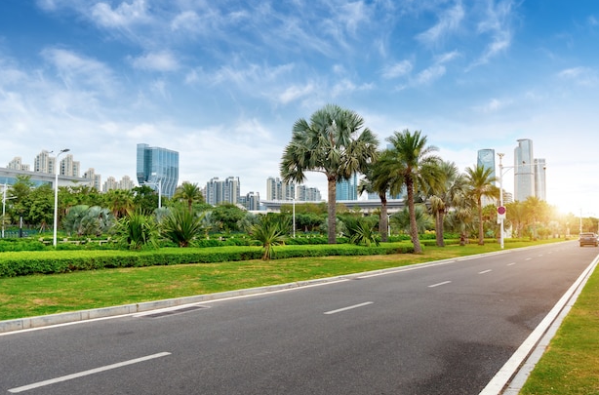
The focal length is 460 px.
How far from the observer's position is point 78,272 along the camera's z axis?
55.0 feet

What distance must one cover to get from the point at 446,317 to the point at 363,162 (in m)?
24.7

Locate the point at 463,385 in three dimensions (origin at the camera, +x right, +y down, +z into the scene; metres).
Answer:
(1.87, 2.14, 5.22)

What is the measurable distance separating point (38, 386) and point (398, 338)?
5059mm

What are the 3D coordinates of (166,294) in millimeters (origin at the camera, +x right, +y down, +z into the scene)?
(-3518, 2551, 12156)

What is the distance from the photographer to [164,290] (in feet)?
42.3

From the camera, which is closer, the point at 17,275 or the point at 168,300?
the point at 168,300

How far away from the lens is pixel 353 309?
1027 cm

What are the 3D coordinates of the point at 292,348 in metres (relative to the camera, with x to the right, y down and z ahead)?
(-0.11, 2.22, 6.75)

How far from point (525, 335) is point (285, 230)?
62.2ft

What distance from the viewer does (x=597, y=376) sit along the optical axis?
17.3 ft

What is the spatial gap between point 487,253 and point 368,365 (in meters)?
33.4

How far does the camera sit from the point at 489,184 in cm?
5365

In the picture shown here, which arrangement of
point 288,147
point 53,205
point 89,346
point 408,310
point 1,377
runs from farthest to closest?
point 53,205, point 288,147, point 408,310, point 89,346, point 1,377

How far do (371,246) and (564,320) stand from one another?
22.9 meters

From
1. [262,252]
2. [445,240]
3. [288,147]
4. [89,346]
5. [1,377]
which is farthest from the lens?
[445,240]

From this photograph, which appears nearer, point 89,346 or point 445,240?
point 89,346

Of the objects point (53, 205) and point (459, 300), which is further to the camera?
point (53, 205)

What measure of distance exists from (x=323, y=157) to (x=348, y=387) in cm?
2785

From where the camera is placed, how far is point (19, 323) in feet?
27.5

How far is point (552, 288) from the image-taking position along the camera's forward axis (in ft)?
47.5

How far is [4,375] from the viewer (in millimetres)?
5519

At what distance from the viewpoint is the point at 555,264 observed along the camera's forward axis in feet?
80.2
